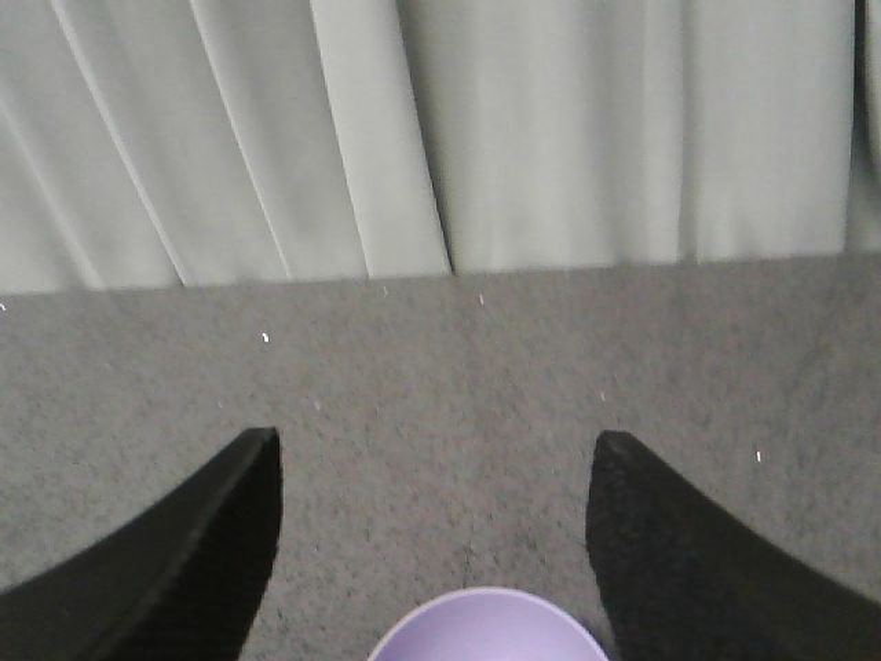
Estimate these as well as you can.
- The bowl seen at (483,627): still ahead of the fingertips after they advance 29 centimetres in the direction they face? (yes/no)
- no
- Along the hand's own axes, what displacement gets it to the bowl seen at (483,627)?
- In the end effector's own frame, reaching the bowl seen at (483,627) takes a move of 26 millimetres to the right, 230 millimetres down and 188 millimetres forward.
